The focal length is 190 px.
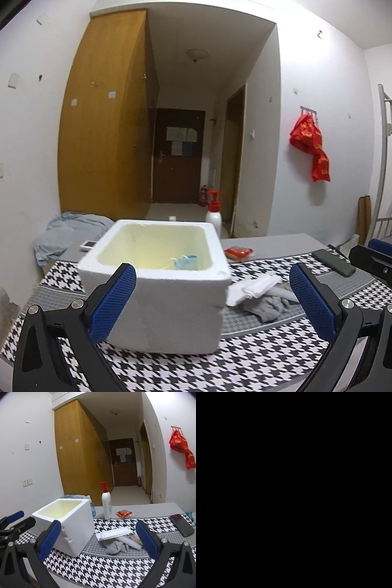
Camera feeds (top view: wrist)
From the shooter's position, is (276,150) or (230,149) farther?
(230,149)

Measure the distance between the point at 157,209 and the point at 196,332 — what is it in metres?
3.466

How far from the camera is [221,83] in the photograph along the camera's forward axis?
3.158m

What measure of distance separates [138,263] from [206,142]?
379.3 centimetres

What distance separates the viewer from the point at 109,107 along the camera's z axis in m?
1.244

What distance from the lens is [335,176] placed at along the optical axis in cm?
150.8

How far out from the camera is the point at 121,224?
0.321 meters

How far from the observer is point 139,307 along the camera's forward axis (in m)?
0.180

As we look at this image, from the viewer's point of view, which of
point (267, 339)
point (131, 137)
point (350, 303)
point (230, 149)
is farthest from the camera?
point (230, 149)

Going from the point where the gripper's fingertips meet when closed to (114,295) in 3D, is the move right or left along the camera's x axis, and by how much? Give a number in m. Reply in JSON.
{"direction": "left", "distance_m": 0.054}

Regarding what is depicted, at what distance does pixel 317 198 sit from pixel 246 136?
1057 millimetres

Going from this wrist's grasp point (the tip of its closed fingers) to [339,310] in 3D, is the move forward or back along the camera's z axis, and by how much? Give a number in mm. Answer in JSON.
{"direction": "back", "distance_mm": 77}

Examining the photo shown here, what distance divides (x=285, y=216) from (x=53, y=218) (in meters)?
2.024

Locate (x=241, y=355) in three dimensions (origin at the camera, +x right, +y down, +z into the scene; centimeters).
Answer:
(6.4, 24.7, 20.4)

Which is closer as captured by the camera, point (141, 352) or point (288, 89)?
point (141, 352)

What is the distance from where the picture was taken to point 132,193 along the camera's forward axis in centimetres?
203.6

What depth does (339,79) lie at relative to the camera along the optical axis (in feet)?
4.204

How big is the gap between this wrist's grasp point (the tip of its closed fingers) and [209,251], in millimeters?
114

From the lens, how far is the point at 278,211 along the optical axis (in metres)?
1.489

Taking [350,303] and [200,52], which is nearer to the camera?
[350,303]

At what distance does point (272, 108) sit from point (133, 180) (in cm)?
161.4

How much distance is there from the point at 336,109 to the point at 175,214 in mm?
2986

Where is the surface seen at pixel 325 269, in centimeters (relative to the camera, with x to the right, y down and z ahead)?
(38.9, 21.6, 42.9)

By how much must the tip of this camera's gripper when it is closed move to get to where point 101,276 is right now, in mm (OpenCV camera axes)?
(-115, 40, 42)

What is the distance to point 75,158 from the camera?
50.61 inches

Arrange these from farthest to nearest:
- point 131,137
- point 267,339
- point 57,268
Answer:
point 131,137 > point 57,268 > point 267,339

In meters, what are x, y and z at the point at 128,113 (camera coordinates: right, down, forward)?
(-0.627, -0.745, 1.490)
